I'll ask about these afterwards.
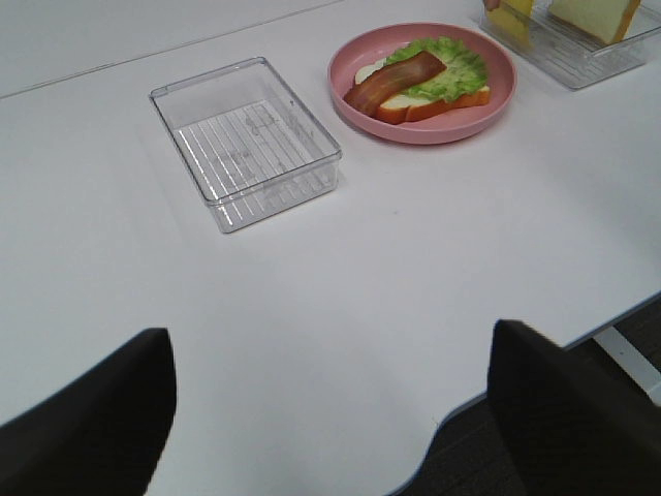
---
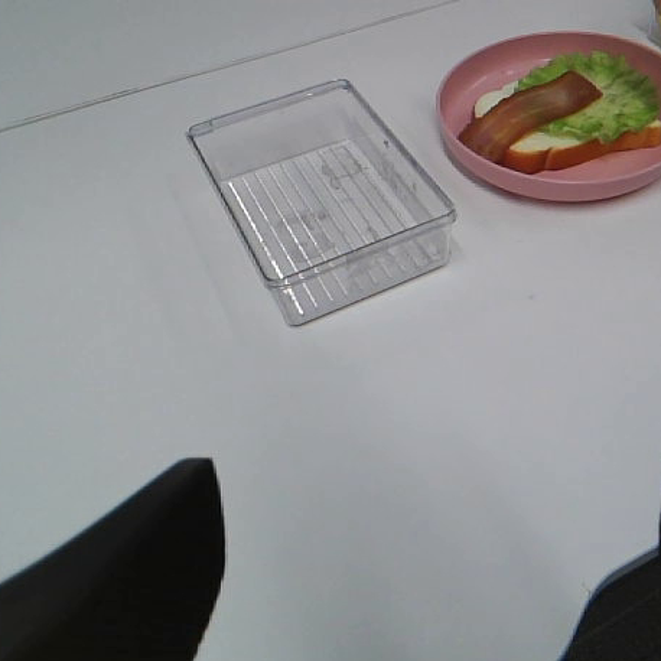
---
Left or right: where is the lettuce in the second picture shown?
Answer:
Right.
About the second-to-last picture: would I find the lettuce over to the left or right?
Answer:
Right.
